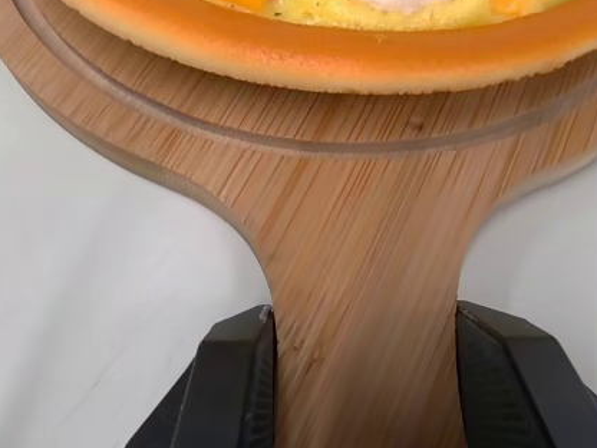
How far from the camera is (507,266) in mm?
114

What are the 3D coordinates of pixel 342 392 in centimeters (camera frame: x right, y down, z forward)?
(0.7, 2.7, 8.9)

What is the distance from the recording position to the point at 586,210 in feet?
0.392

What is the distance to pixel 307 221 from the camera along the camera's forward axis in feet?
0.335

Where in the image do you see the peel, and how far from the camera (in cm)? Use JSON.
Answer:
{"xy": [353, 194], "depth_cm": 10.4}

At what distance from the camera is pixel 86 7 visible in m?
0.101

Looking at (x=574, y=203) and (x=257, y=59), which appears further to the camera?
(x=574, y=203)

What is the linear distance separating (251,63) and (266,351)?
1.84 inches

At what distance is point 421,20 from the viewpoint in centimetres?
10.2

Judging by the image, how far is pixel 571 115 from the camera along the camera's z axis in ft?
0.361

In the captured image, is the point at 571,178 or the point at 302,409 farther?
the point at 571,178

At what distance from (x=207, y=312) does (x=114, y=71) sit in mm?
52

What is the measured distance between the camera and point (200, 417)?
0.065 meters

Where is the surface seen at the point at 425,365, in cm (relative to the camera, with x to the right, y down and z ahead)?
(2.1, 2.3, 9.1)

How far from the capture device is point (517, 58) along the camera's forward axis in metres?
0.094
